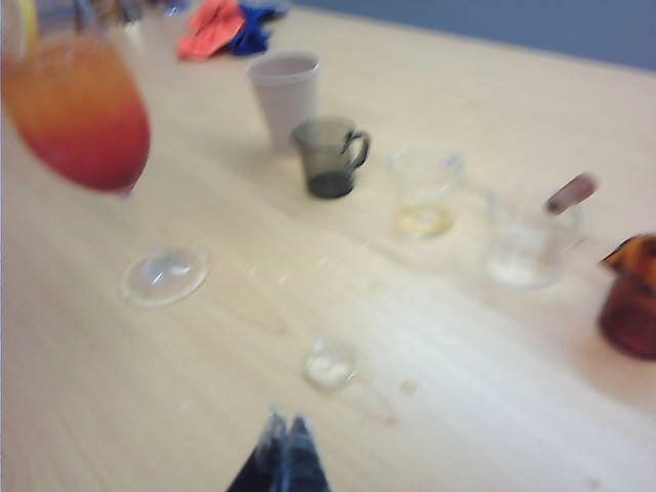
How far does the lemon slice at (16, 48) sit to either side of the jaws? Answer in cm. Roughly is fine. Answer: 18 cm left
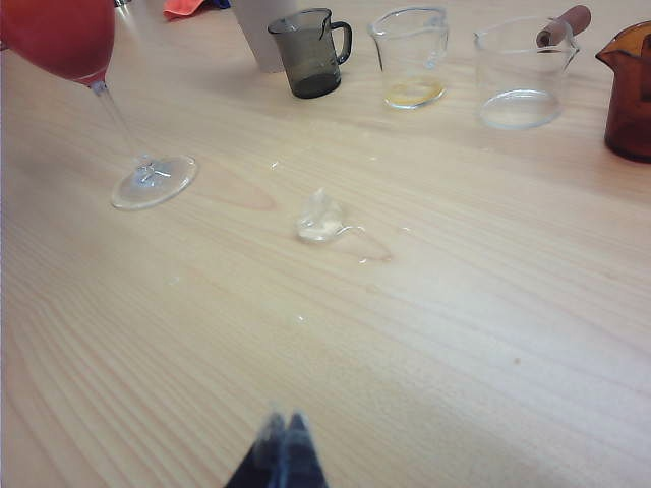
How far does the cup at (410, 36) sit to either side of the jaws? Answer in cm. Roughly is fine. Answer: 6 cm right
